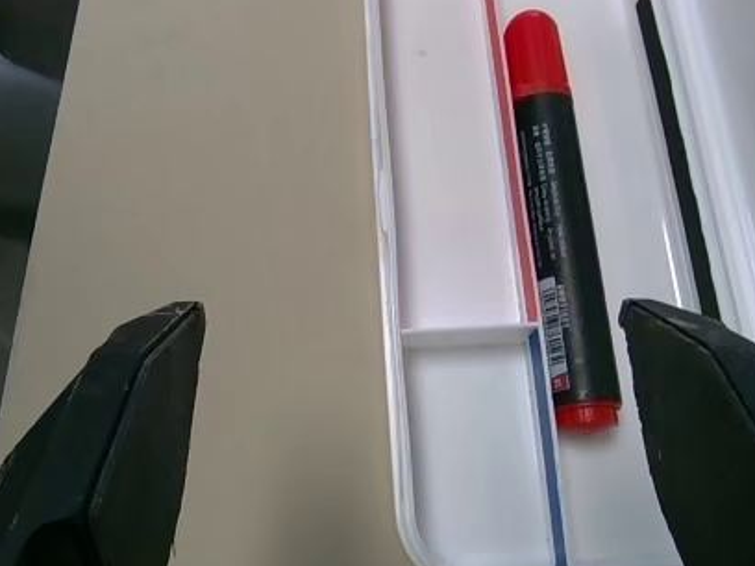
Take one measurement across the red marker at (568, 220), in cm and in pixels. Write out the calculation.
Actual size ≈ 1.7 cm
Edges: (529, 226), (591, 217)
Apparent size = √((591 − 529)² + (226 − 217)²) = 63 px
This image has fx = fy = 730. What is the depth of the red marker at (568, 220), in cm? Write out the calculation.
Distance from the camera = focal length × actual size / apparent size = 730 × 1.7 / 63 = 19.7 cm
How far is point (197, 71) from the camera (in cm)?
22.9
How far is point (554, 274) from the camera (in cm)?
18.8
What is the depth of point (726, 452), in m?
0.088
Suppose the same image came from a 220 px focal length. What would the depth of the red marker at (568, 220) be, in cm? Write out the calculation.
Distance from the camera = focal length × actual size / apparent size = 220 × 1.7 / 63 = 5.9 cm
